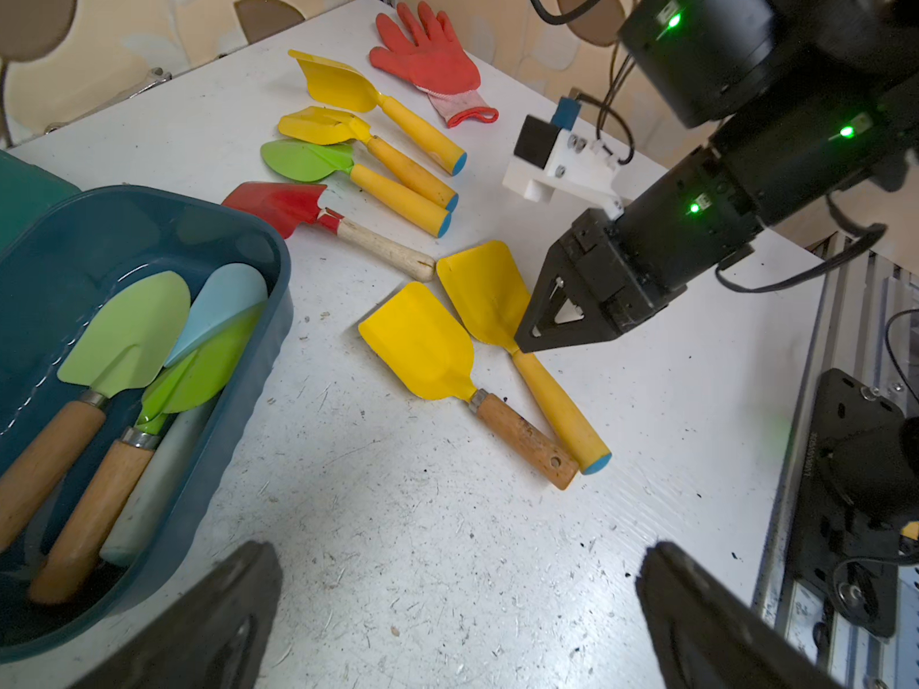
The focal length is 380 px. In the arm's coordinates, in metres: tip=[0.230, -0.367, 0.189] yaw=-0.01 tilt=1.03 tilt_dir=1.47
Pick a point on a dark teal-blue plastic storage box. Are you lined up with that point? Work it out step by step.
Dark teal-blue plastic storage box: pixel (107, 238)
Spot straight below the gripper: (419, 581)
Error right in the picture ≈ -0.237 m
Error up in the picture ≈ 0.199 m
Picture right, in the arm's axes = (cos(yaw), sin(yaw)) = (cos(-0.01), sin(-0.01)) = (1.000, -0.010)
Picture up, in the arm's axes = (-sin(yaw), cos(yaw)) = (0.010, 1.000)
Move = error right * picture right + error up * picture up = -0.237 * (1.000, -0.010) + 0.199 * (0.010, 1.000) = (-0.235, 0.201) m
Goal = tip + move = (0.230, -0.367) + (-0.235, 0.201) = (-0.005, -0.166) m
Length of the move = sqrt((-0.235)^2 + 0.201^2) = 0.309 m
Lined up (within 0.02 m)? 0.309 >= 0.02, so no
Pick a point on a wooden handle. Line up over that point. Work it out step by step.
Wooden handle: pixel (202, 369)
Spot straight below the gripper: (419, 581)
Error right in the picture ≈ -0.147 m
Error up in the picture ≈ 0.109 m
Picture right, in the arm's axes = (cos(yaw), sin(yaw)) = (cos(-0.01), sin(-0.01)) = (1.000, -0.010)
Picture up, in the arm's axes = (-sin(yaw), cos(yaw)) = (0.010, 1.000)
Move = error right * picture right + error up * picture up = -0.147 * (1.000, -0.010) + 0.109 * (0.010, 1.000) = (-0.146, 0.110) m
Goal = tip + move = (0.230, -0.367) + (-0.146, 0.110) = (0.084, -0.257) m
Length of the move = sqrt((-0.146)^2 + 0.110^2) = 0.183 m
Lined up before the move (within 0.02 m)? 0.183 >= 0.02, so no
